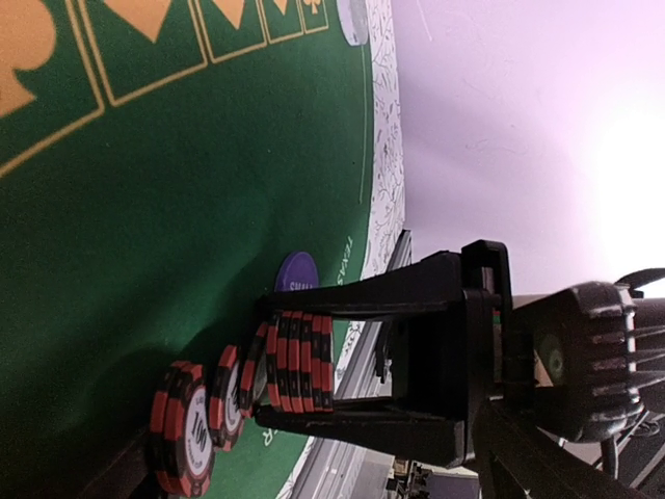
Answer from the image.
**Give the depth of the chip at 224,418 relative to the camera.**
About 3.9 inches.

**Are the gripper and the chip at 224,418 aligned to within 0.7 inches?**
nope

